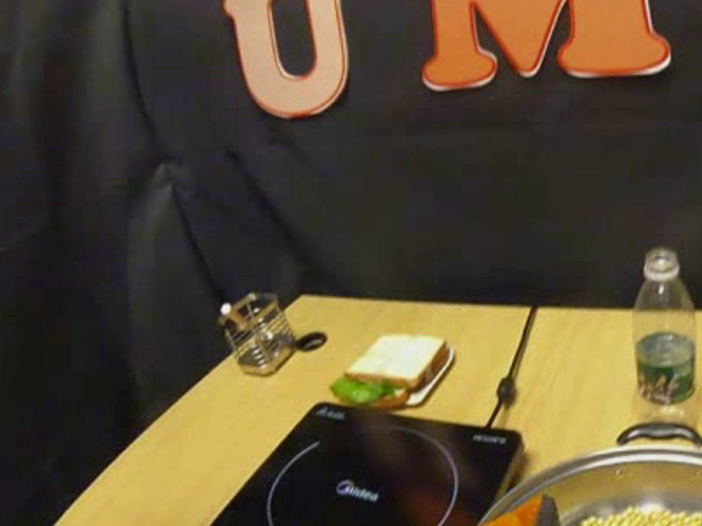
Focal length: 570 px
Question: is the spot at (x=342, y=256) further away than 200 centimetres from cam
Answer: no

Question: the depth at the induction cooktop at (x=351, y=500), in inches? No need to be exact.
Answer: about 19 inches

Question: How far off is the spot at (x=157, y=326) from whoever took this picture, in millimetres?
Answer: about 1173 millimetres

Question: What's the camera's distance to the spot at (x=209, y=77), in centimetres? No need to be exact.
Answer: about 94 centimetres

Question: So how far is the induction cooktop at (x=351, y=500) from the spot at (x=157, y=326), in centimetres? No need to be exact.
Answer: about 81 centimetres

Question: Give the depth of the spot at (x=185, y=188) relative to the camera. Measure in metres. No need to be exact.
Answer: about 1.11 metres

